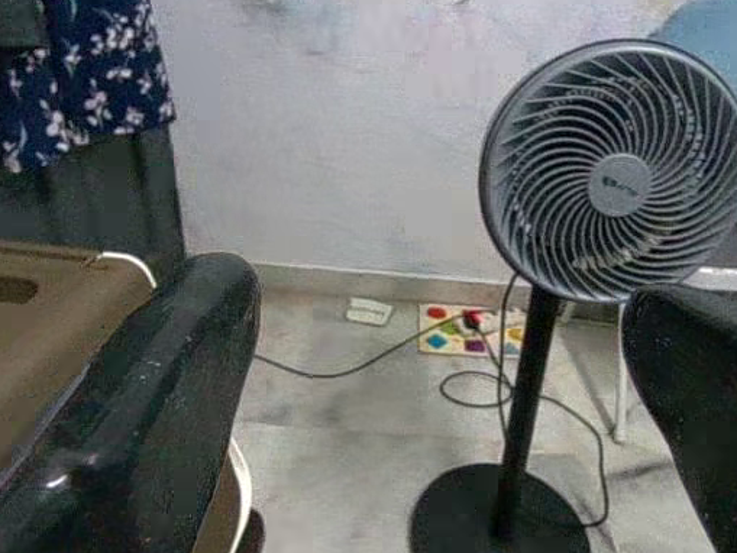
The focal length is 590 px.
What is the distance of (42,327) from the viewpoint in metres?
0.290

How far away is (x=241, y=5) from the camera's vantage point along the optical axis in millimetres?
1229

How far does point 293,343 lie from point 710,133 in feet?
3.227

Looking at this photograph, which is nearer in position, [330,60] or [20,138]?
[20,138]

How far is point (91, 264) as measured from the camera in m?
0.338

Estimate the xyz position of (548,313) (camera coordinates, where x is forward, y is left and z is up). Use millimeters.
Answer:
(732, -227, -47)

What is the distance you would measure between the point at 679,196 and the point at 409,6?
83.1cm

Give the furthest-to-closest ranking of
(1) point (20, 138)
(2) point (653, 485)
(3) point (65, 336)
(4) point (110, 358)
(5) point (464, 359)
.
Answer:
(5) point (464, 359) > (2) point (653, 485) > (1) point (20, 138) > (3) point (65, 336) > (4) point (110, 358)

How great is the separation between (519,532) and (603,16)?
101.4 cm

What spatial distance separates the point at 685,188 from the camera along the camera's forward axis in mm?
563

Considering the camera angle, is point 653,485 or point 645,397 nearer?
point 645,397

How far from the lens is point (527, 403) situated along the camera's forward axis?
79.5 centimetres

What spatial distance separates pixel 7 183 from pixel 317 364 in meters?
0.659

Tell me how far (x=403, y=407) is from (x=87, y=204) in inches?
27.57

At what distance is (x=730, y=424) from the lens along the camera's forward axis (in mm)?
71

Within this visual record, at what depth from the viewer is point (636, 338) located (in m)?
0.099

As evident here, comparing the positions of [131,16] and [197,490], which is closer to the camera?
[197,490]

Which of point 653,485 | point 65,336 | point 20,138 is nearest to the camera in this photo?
point 65,336

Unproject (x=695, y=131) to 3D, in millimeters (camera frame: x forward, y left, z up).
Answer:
(541, -315, 140)

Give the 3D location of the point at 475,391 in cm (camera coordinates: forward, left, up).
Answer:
(122.6, -22.5, -24.0)

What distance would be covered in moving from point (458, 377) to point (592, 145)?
31.22 inches

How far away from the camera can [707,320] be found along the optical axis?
77mm

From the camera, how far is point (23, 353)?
275mm
